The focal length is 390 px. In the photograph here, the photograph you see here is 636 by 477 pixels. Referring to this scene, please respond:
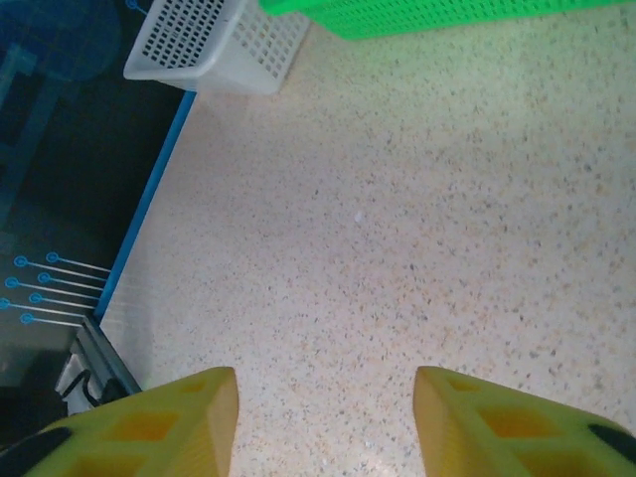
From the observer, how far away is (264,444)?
325mm

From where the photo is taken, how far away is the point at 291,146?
1.418 ft

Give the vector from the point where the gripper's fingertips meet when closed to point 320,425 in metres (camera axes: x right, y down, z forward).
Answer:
(-0.001, 0.105, 0.202)

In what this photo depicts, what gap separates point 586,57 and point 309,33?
0.327m

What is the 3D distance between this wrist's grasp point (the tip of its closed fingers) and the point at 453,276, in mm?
190

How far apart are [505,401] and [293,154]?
38.0cm

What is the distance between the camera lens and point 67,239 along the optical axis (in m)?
0.659

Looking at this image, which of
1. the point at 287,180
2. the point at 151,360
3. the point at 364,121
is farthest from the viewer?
the point at 151,360

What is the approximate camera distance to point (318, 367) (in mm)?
313

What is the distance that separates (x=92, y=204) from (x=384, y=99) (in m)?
0.558

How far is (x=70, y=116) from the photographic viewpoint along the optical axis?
0.624 meters

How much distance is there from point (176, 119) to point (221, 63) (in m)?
0.365

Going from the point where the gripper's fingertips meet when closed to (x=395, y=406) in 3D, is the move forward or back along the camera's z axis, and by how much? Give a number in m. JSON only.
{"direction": "forward", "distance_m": 0.167}

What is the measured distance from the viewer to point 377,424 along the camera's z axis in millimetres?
264

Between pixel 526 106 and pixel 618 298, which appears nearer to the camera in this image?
pixel 618 298

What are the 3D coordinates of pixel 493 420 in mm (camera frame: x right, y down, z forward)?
(32, 33, 71)

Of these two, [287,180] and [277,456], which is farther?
[287,180]

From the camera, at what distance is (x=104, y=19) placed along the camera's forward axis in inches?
24.64

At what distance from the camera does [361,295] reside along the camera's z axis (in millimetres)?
307

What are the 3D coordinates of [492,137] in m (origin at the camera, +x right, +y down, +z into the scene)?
(0.122, -0.074, 0.273)

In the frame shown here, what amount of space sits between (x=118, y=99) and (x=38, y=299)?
366 mm

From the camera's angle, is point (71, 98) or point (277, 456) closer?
point (277, 456)

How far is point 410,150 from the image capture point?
318 mm

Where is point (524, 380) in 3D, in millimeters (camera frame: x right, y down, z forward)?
(114, 77, 214)

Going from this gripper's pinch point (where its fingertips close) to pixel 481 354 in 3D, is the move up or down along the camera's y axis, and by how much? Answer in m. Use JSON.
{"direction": "down", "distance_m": 0.033}

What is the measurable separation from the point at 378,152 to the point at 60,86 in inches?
21.91

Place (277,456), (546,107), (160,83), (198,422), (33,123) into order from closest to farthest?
(198,422), (546,107), (277,456), (33,123), (160,83)
